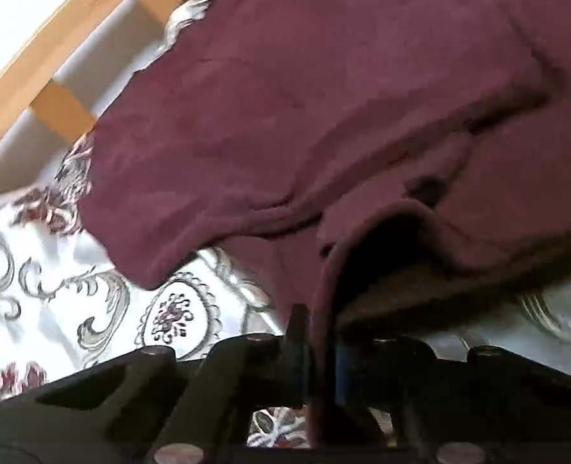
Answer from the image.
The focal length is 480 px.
the curved pine bed rail at (15, 94) z distance from camera ... 48cm
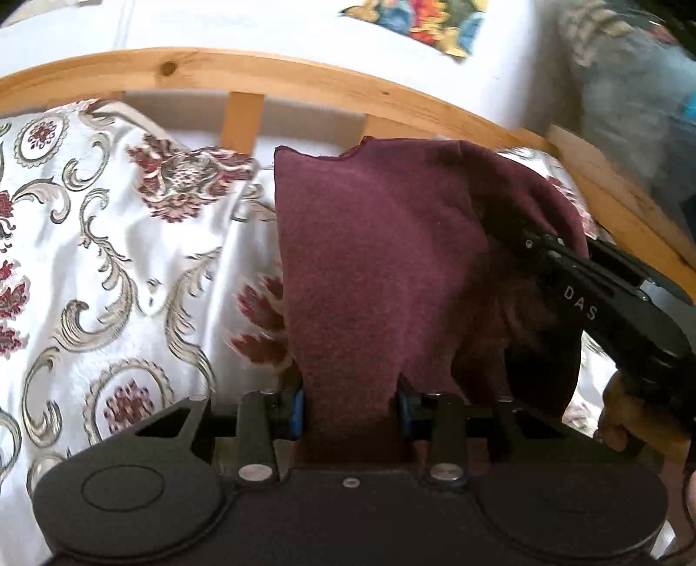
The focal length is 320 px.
the patterned bedspread at (108, 243) z distance from camera ... 24cm
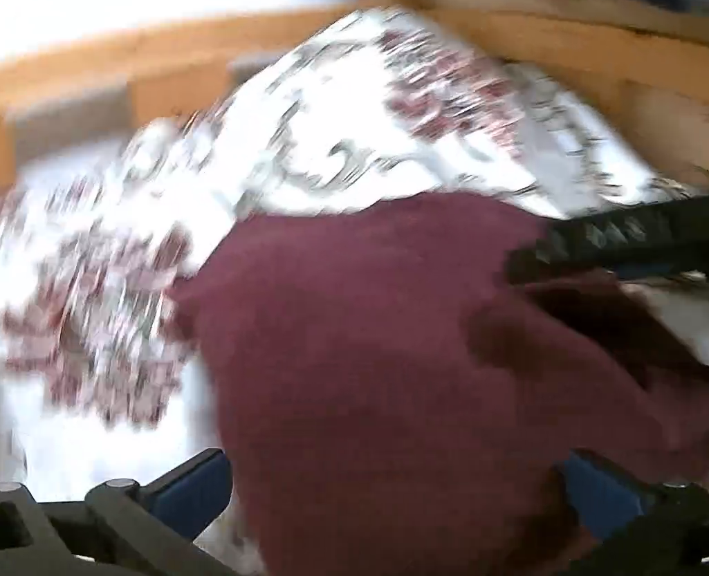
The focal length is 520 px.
point (218, 523) z distance from camera ... 21cm
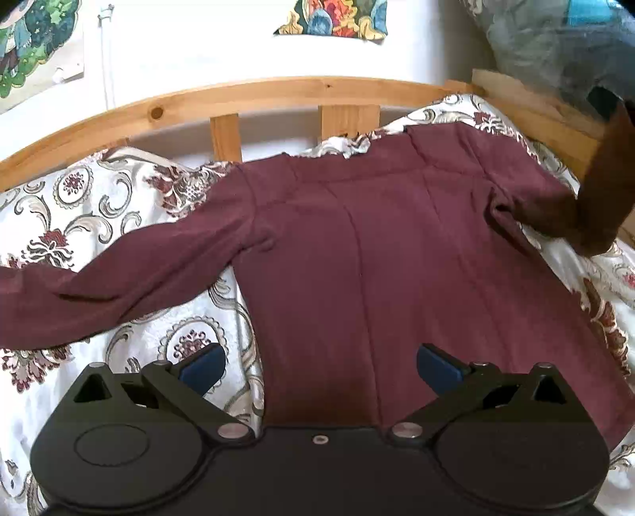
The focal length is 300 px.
the patterned bedspread at (79, 206) z distance from camera ... 29cm
